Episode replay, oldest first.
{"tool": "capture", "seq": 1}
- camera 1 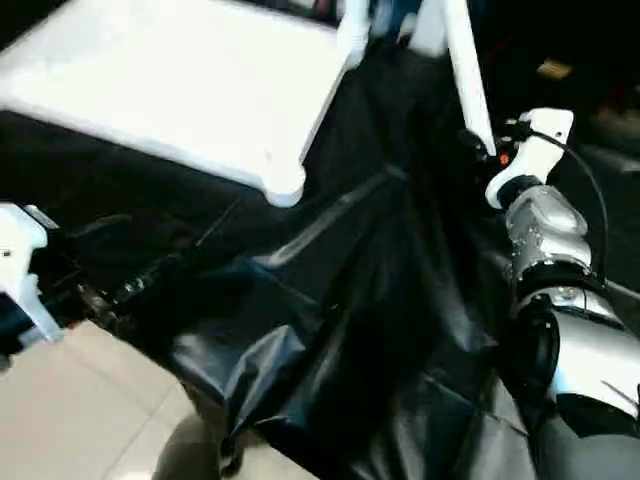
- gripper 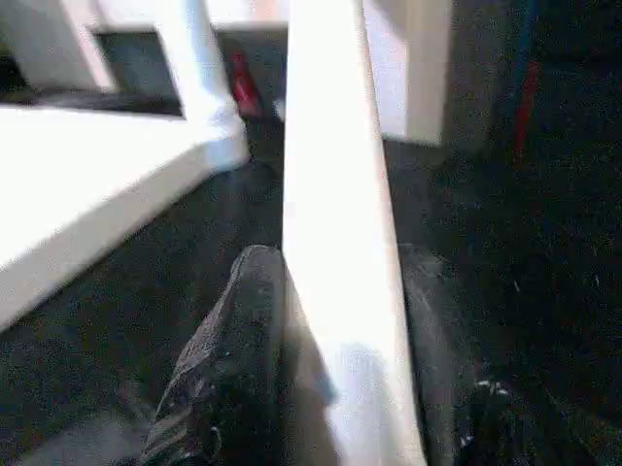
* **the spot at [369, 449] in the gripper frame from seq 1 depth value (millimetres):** 79
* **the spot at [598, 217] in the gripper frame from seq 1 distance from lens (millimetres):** 268
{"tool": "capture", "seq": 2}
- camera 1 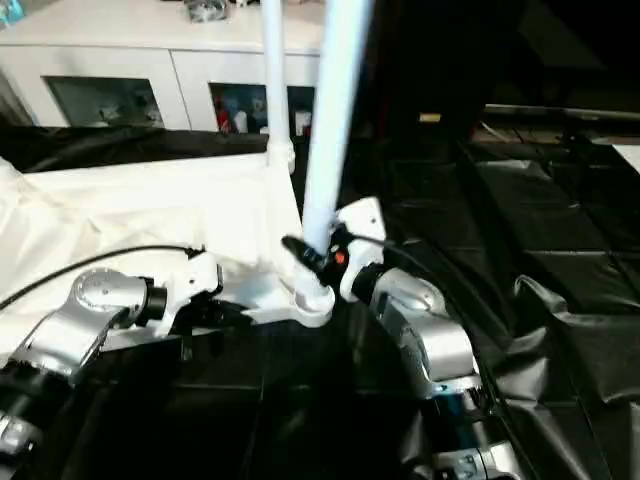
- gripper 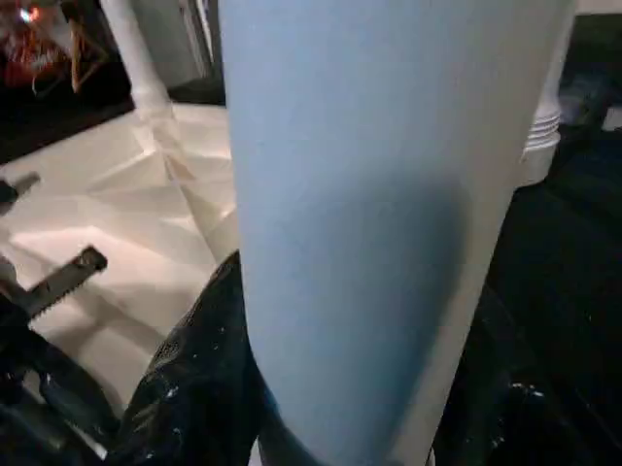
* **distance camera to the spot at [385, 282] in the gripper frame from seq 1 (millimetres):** 92
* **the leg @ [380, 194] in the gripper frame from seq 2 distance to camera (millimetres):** 47
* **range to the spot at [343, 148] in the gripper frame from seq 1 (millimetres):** 118
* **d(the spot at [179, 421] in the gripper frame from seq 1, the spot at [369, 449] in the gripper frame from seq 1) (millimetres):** 40
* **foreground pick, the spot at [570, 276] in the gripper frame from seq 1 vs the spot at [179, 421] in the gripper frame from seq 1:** spot at [179, 421] in the gripper frame from seq 1
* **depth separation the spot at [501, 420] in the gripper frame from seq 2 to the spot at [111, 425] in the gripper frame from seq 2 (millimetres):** 129
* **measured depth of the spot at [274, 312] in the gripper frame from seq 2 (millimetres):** 61
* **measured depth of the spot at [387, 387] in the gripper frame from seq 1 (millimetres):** 83
